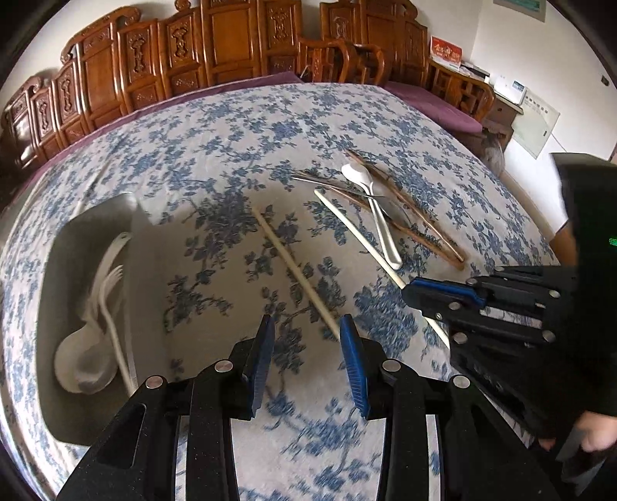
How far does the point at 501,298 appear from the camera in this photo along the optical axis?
0.116 metres

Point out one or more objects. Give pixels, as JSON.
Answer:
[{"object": "grey tray", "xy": [58, 270]}]

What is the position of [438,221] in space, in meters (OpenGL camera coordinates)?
(0.148, 0.047, -0.238)

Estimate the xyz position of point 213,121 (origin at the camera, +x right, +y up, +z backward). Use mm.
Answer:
(-172, 256, -351)

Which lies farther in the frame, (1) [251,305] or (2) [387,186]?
(2) [387,186]

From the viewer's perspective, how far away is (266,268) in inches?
7.63

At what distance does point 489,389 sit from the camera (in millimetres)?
67

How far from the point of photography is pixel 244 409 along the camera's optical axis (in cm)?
6.5

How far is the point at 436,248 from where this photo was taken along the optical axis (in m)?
0.210

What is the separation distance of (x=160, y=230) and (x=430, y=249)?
27.6 cm

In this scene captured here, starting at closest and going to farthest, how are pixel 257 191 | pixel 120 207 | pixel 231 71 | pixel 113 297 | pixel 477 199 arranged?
pixel 113 297 < pixel 120 207 < pixel 257 191 < pixel 477 199 < pixel 231 71

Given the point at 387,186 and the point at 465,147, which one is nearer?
the point at 387,186

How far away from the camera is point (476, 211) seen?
0.255 metres

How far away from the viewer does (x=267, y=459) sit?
115mm

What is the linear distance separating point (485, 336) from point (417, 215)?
175 millimetres

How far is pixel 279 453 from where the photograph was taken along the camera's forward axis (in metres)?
0.118

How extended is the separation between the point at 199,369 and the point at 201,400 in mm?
103

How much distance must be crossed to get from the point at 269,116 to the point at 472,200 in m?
0.356
